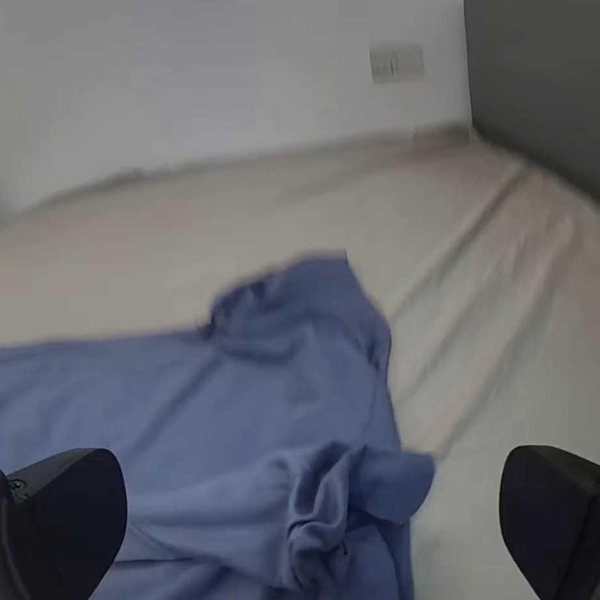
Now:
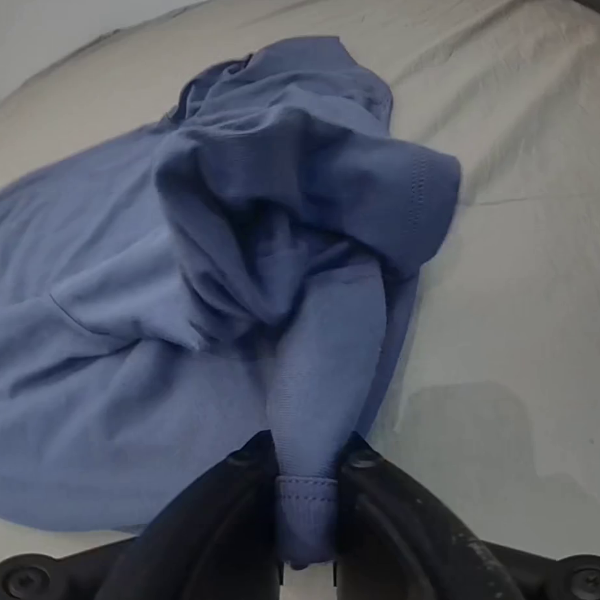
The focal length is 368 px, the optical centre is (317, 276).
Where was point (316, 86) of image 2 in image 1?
[328, 327]
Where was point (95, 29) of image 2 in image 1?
[116, 166]
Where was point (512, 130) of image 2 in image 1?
[488, 373]
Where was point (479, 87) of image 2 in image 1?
[464, 322]
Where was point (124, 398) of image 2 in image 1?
[192, 591]
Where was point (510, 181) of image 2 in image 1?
[480, 429]
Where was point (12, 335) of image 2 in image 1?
hidden
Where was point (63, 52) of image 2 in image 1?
[84, 181]
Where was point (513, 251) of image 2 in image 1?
[475, 492]
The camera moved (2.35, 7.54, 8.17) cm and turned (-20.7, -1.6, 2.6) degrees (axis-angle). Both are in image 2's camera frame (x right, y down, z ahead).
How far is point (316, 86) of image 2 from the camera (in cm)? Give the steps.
Match in image 1: (328, 327)
Lens distortion: too large to triangulate
Depth ≈ 28.9 cm
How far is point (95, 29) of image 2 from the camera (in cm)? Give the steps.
Match in image 1: (116, 166)
Lens distortion: too large to triangulate
Depth ≈ 97.0 cm
